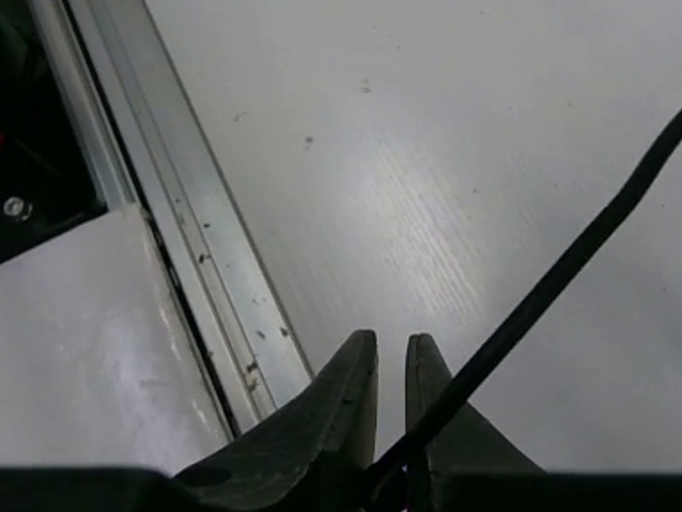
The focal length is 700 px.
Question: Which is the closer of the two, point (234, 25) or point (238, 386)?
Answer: Point (238, 386), it seems.

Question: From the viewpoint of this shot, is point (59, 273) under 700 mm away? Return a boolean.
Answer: true

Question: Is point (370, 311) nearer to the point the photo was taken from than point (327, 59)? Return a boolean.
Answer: true

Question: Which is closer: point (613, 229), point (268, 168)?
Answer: Pretty sure it's point (613, 229).

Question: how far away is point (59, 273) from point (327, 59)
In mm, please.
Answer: About 167 mm, straight-line.

